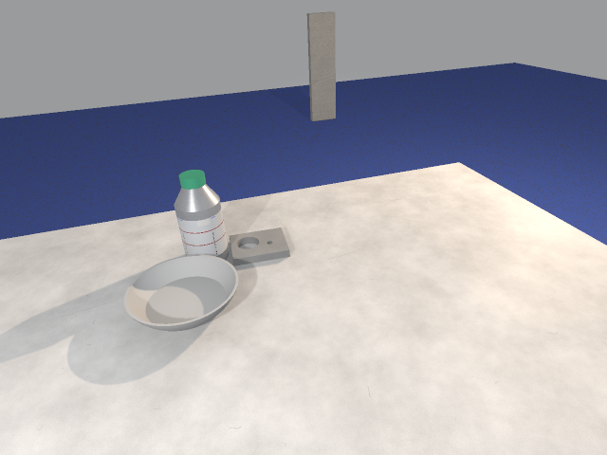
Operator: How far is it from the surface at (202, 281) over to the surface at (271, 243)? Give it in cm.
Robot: Around 11.1 centimetres
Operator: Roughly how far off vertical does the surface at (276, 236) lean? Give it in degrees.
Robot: Around 89 deg
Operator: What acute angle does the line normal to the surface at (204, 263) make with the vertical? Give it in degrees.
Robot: Around 57 deg
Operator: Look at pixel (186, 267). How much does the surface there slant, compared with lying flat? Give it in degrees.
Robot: Around 53 deg
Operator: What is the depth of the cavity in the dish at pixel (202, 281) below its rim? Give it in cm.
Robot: Around 2.1 centimetres
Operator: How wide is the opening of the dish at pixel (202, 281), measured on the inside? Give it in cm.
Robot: Around 11.9 centimetres
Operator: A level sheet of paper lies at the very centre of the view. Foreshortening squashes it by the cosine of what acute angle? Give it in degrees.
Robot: Around 59 deg
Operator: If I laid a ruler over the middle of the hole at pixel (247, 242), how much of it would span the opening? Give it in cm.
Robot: Around 3.1 centimetres
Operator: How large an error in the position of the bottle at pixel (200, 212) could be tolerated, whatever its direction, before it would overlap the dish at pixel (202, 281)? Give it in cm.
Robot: Around 0.7 centimetres
